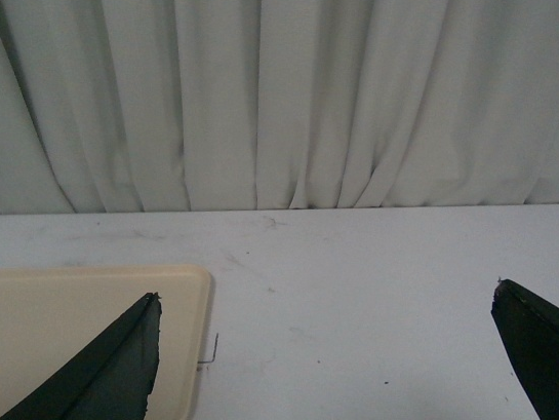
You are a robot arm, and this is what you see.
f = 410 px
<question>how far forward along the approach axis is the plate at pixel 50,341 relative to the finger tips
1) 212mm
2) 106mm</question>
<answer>1</answer>
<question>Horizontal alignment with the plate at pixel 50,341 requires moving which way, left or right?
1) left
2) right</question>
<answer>1</answer>
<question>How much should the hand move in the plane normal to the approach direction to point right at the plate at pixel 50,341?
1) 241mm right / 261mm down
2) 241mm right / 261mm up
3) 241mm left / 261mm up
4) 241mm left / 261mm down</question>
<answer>4</answer>
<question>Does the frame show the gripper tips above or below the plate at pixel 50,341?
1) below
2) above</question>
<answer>2</answer>
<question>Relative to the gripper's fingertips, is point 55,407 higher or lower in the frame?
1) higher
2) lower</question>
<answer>2</answer>
